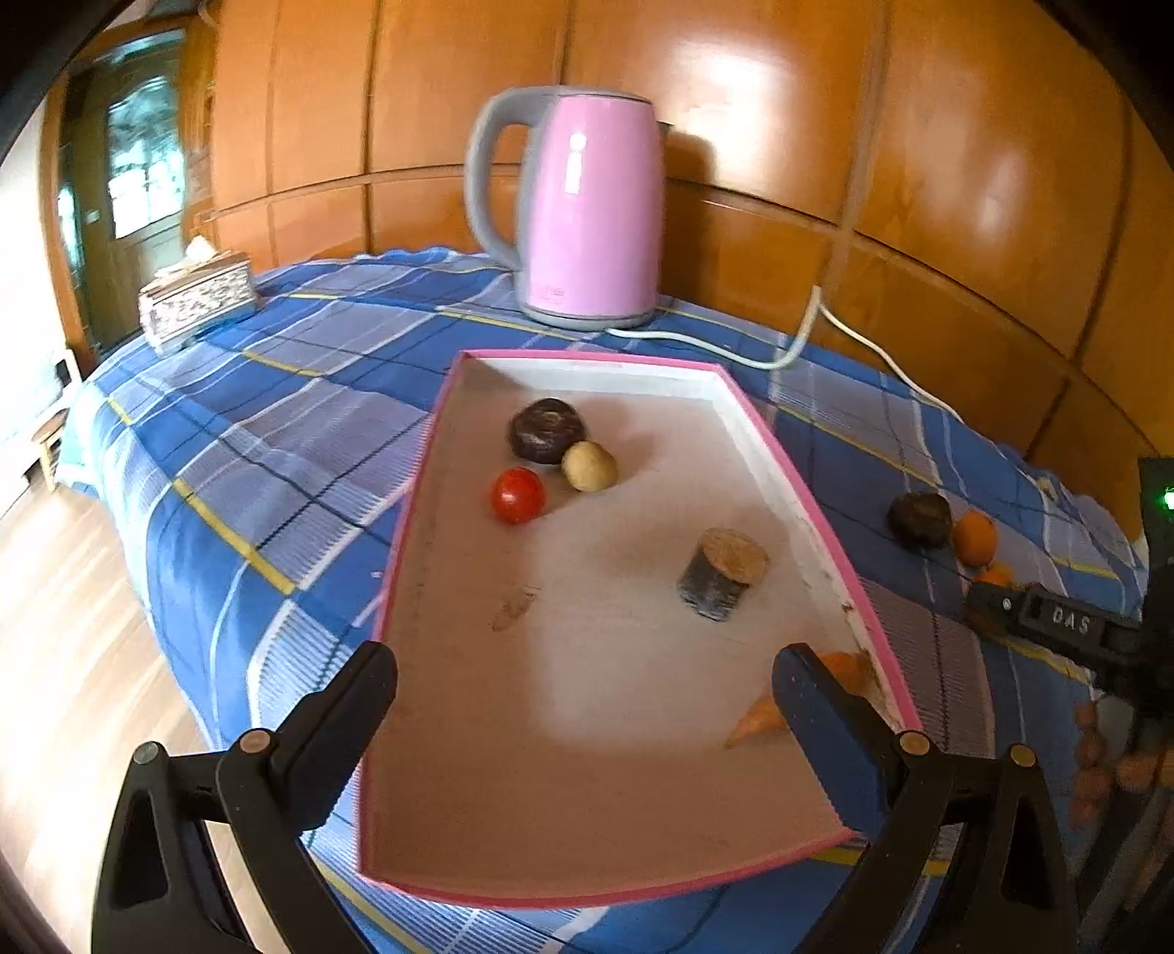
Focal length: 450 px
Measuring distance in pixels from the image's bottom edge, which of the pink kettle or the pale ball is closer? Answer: the pale ball
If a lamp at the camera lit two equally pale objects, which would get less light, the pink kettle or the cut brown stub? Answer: the pink kettle
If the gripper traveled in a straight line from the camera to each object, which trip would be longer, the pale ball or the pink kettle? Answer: the pink kettle
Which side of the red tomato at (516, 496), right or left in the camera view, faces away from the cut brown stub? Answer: left
